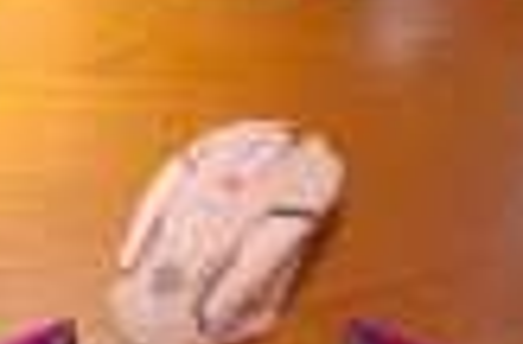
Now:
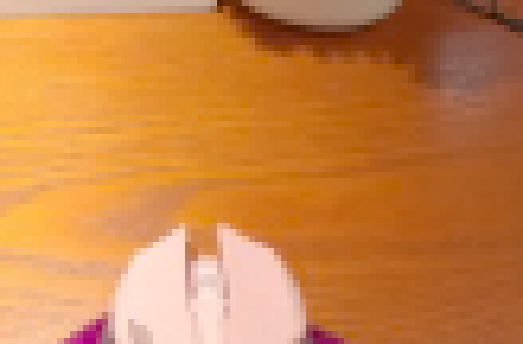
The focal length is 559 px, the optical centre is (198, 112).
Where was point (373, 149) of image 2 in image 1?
[280, 25]
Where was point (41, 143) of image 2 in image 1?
[40, 31]
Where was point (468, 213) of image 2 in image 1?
[354, 60]
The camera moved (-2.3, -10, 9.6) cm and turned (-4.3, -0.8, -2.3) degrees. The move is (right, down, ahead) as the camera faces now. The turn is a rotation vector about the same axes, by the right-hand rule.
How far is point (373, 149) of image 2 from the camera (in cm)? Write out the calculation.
Match in image 1: (280, 25)
Lens distortion: too large to triangulate
Estimated depth ≈ 26.1 cm
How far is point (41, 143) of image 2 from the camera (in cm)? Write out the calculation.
Match in image 1: (40, 31)
Lens distortion: too large to triangulate
Estimated depth ≈ 26.2 cm
